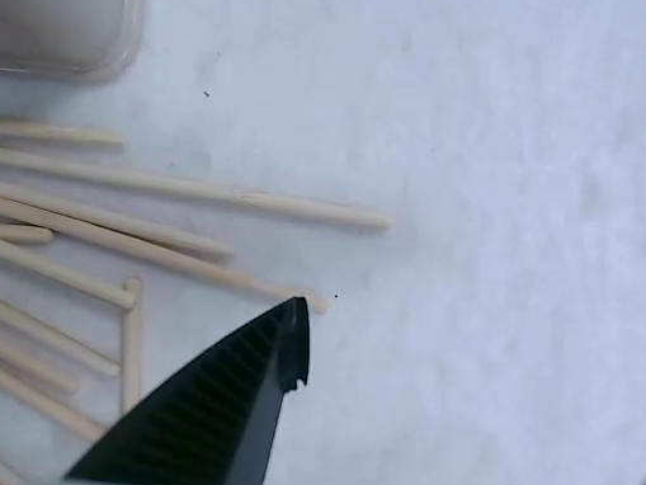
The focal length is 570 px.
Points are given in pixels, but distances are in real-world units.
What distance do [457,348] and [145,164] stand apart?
12.1 cm

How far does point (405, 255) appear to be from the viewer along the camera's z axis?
0.191 metres

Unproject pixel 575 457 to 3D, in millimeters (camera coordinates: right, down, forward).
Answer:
(82, 70, 188)

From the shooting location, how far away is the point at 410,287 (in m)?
0.191

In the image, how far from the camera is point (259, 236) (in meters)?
0.192

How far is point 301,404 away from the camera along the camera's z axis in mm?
192

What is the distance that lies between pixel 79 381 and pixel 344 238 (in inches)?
3.97

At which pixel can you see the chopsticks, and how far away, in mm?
(159, 186), 192 mm

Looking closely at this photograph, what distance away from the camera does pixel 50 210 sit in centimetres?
19.2

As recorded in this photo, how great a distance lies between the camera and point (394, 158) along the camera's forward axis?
19.1 cm

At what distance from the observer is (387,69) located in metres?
0.192

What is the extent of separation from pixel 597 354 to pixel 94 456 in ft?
0.526

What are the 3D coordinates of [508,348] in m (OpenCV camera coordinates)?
(0.061, 0.035, 0.189)

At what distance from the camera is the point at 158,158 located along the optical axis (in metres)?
0.194
